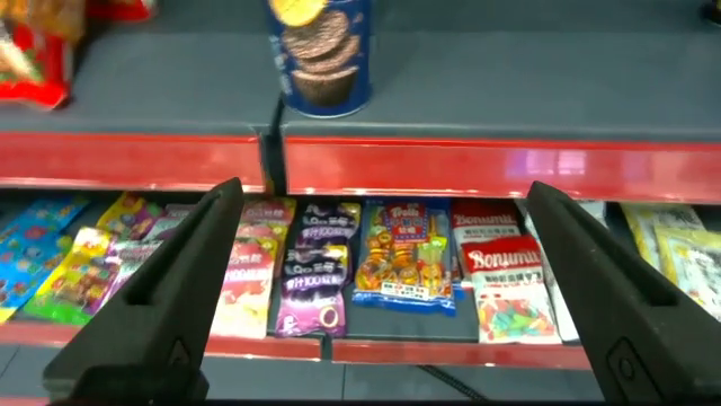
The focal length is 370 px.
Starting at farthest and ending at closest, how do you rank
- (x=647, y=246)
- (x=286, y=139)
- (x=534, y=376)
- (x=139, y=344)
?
(x=534, y=376) > (x=647, y=246) > (x=286, y=139) > (x=139, y=344)

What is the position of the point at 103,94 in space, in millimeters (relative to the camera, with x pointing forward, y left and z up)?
(285, 200, 90)

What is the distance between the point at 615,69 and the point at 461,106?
0.14 meters

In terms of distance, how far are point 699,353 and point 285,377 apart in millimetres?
954

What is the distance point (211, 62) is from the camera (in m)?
0.30

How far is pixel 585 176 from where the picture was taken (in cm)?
24.8

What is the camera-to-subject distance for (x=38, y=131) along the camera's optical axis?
265mm

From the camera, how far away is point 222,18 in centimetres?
34.7

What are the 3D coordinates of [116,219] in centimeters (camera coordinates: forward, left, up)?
(69.8, 46.4, -1.7)

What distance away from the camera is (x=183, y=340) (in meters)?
0.08

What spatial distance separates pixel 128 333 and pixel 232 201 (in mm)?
54

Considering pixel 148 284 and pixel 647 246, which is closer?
pixel 148 284

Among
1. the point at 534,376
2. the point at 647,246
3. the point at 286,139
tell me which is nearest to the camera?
the point at 286,139

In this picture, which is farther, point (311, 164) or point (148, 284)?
point (311, 164)

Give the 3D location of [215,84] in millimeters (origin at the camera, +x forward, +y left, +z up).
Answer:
(285, 112, 98)

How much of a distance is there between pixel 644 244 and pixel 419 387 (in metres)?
0.57

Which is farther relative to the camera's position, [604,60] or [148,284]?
[604,60]

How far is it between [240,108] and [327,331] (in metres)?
0.40

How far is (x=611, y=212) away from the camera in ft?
2.33

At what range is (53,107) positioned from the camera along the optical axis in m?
0.28

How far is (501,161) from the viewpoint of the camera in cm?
24.5

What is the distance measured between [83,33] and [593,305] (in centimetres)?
44.8

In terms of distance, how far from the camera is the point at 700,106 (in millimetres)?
257
